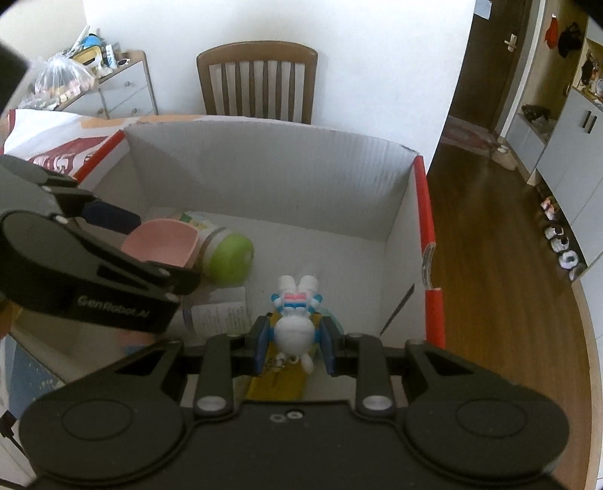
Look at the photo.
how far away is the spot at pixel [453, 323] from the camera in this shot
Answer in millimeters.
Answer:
1036 millimeters
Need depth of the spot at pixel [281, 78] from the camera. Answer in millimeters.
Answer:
923 millimeters
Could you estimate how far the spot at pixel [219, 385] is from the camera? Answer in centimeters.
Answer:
6 centimeters
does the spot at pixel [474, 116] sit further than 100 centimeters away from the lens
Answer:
yes
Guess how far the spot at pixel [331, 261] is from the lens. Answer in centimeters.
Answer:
26 centimeters
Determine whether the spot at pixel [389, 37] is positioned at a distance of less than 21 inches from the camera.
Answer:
no
